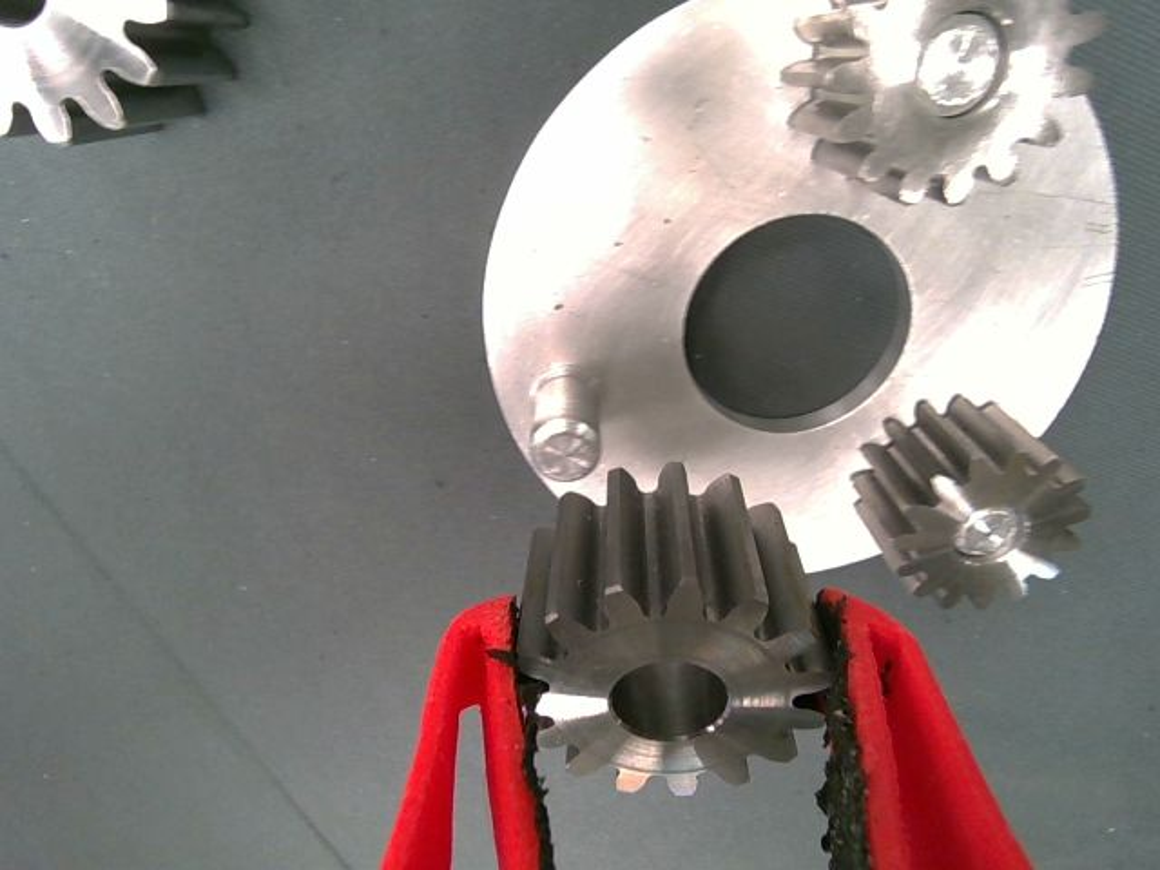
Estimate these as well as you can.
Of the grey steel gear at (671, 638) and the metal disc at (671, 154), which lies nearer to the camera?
I'd say the grey steel gear.
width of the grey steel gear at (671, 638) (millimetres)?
Just about 36 millimetres.
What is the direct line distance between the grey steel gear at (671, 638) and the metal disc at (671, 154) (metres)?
Approximately 0.096 metres.
